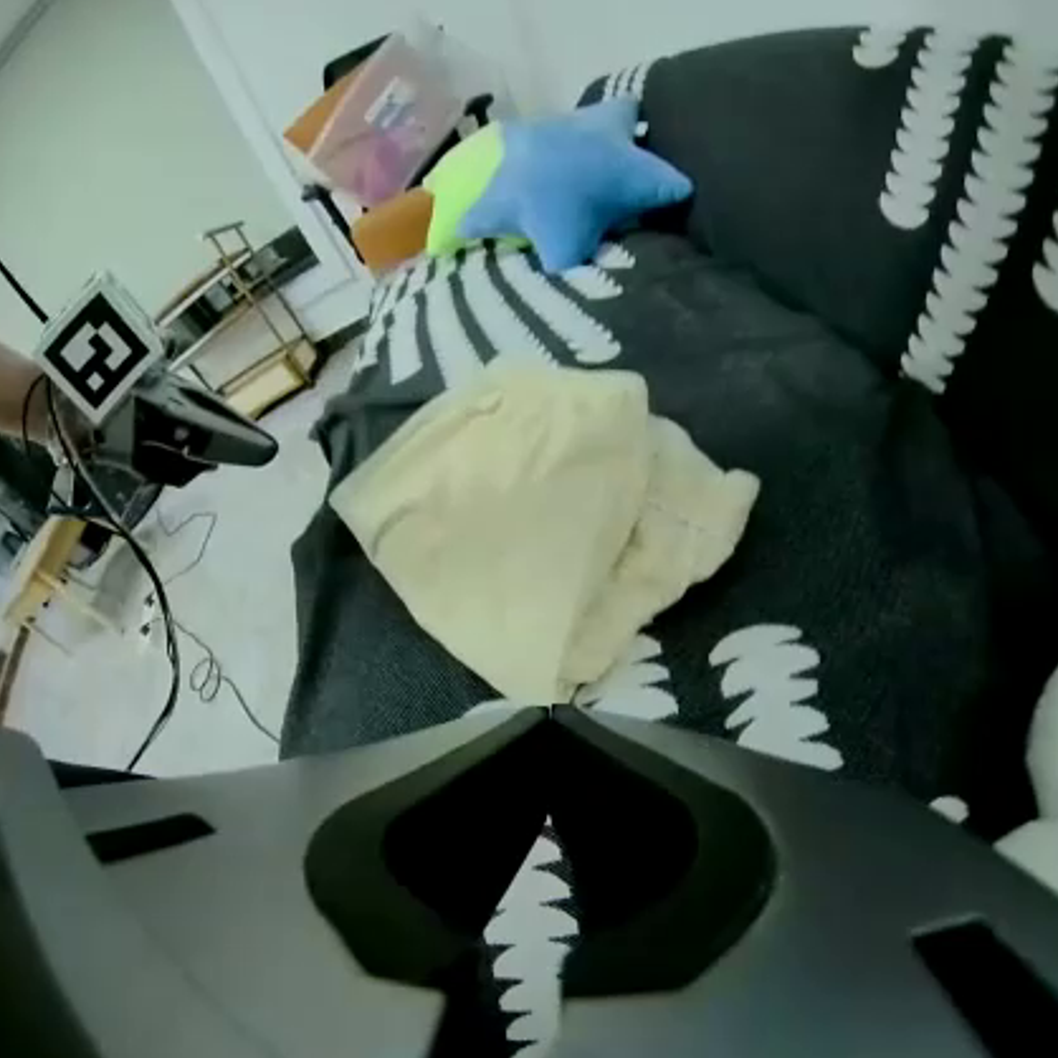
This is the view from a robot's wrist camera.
Is the shorts's width under 30 centimeters?
Yes.
What's the camera's distance to the shorts? A rough figure will do.
Around 22 centimeters.
